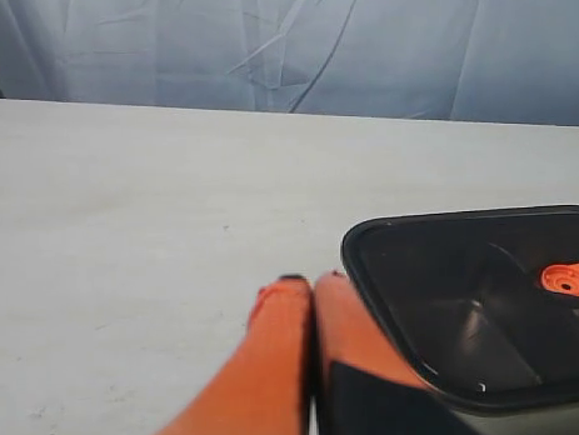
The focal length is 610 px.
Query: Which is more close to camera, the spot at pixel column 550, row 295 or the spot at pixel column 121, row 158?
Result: The spot at pixel column 550, row 295, by the look of it.
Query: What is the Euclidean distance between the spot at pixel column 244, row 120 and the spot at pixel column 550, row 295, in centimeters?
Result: 39 centimetres or so.
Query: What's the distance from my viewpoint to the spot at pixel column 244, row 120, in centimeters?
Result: About 67 centimetres.
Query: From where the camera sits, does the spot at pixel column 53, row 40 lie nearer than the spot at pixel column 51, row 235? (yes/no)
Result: no
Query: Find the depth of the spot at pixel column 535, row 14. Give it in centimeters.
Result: Depth: 76 centimetres.
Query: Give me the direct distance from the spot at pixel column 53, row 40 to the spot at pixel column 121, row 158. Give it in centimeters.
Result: About 24 centimetres, straight-line.
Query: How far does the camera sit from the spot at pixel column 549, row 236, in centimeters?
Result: About 43 centimetres from the camera.
